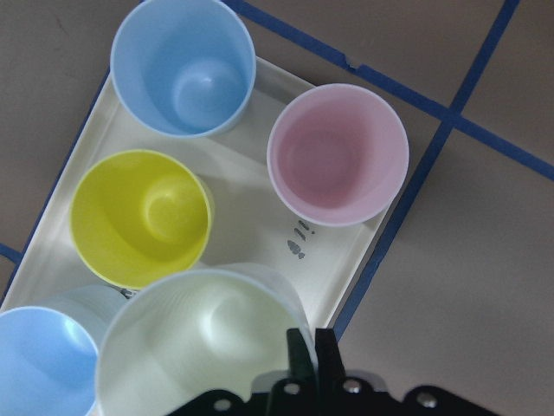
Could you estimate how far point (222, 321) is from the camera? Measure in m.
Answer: 0.218 m
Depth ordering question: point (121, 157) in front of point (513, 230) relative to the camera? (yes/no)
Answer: yes
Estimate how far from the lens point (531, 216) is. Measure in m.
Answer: 0.301 m
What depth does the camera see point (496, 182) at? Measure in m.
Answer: 0.298 m
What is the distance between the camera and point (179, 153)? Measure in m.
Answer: 0.286 m
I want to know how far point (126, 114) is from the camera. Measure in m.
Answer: 0.284 m
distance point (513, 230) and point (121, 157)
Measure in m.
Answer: 0.278 m
